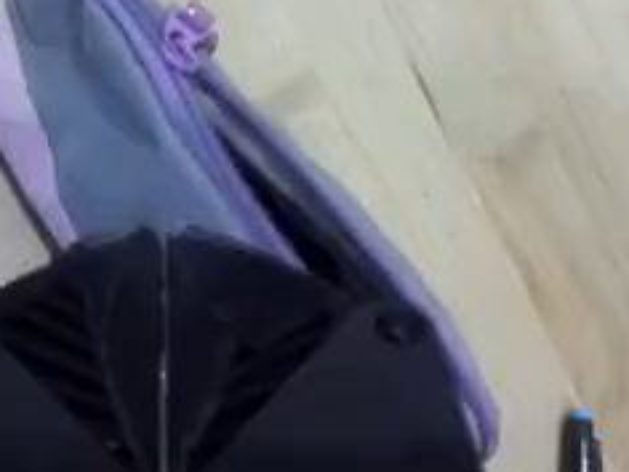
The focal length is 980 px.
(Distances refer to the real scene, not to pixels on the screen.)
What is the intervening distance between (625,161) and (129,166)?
26.5 centimetres

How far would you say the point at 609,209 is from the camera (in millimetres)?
456

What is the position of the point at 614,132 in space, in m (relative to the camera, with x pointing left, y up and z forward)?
(-0.133, 0.048, 0.465)

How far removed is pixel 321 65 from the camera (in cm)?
40.8

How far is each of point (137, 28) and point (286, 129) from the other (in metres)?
0.13

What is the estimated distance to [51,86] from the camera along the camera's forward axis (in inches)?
12.17

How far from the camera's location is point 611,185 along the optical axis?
45.9 cm

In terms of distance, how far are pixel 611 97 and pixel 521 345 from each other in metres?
0.13

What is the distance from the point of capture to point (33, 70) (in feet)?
1.03

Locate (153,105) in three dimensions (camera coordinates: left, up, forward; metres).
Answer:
(0.045, 0.037, 0.268)

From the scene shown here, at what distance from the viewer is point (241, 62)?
393 mm

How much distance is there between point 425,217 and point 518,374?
74mm

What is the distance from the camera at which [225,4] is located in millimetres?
394

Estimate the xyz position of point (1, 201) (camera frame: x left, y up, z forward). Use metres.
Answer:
(0.113, 0.012, 0.342)

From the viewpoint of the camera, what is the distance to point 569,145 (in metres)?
0.45

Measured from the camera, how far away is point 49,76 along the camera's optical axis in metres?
0.31

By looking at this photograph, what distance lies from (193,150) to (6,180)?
112 mm
